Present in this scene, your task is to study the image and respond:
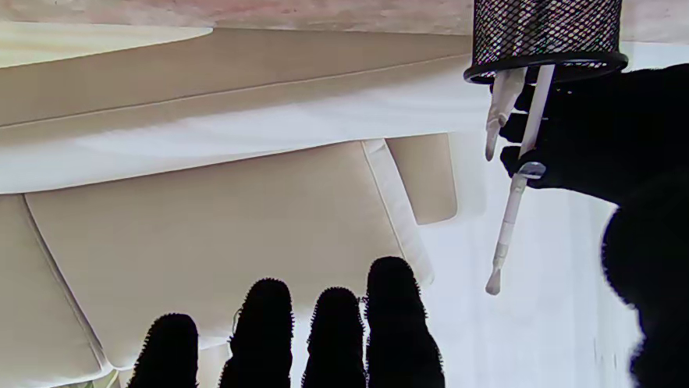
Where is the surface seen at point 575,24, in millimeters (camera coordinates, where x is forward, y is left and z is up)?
(246, -126, 92)

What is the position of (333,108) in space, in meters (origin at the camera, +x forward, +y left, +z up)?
(0.541, 0.015, 0.106)

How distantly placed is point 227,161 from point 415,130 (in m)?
0.249

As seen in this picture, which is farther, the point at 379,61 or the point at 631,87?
the point at 379,61

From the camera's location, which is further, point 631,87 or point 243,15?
point 243,15

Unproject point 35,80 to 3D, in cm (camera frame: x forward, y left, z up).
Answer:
(44.6, 32.9, 12.1)

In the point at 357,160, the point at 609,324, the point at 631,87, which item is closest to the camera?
the point at 631,87

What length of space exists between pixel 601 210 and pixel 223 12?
596 mm

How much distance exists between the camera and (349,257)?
54.8 cm

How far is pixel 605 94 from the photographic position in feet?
0.994

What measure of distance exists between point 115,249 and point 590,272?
0.661m

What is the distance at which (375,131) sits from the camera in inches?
22.13

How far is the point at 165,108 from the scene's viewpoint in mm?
475

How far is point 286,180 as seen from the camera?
1.739 feet

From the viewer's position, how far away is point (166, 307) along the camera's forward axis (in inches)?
18.86

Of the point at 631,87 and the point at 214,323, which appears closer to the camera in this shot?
the point at 631,87

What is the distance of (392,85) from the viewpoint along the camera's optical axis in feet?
1.871

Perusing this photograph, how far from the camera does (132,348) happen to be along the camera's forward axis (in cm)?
46.5

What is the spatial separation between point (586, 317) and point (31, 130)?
775 millimetres

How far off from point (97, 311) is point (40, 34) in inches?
11.82

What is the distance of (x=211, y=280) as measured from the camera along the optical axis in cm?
49.7

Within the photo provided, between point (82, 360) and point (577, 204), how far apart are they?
2.268 ft

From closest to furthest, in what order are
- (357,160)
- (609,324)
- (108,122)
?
(108,122)
(357,160)
(609,324)
